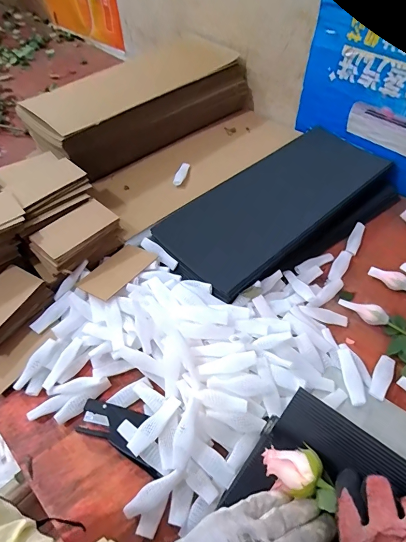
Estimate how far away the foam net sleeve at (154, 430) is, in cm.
48.1
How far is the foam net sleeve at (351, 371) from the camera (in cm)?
54.4
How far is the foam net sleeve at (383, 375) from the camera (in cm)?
54.8
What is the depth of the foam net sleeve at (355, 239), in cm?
73.8
